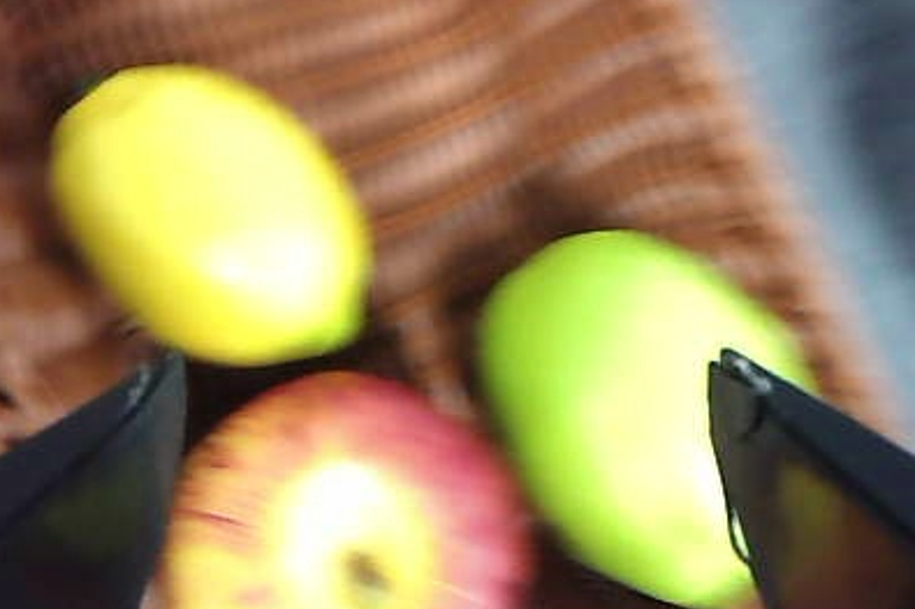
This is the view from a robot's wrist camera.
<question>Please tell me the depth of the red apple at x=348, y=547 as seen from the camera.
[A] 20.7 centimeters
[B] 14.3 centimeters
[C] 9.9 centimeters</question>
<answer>A</answer>
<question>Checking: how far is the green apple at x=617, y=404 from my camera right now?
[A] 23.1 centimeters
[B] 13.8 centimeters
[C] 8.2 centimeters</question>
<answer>A</answer>
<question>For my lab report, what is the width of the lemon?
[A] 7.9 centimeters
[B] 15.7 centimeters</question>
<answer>A</answer>
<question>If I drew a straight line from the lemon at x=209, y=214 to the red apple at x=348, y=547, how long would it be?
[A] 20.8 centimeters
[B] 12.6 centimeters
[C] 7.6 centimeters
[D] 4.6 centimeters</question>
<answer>C</answer>
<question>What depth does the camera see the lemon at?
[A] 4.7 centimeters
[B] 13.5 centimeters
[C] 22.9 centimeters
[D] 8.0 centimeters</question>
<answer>C</answer>
